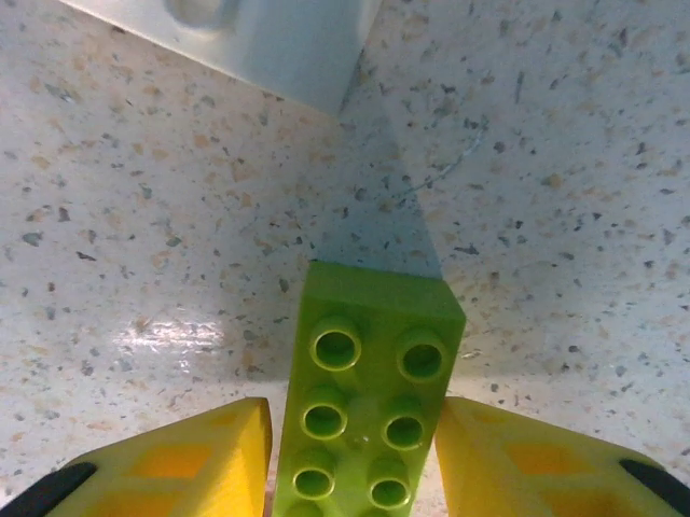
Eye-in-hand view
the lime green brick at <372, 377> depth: 8.2 cm.
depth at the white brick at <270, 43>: 6.9 cm.
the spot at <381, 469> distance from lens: 8.7 cm.
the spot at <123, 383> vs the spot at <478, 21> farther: The spot at <123, 383>.
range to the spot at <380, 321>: 7.9 cm.
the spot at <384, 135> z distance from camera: 8.6 cm.
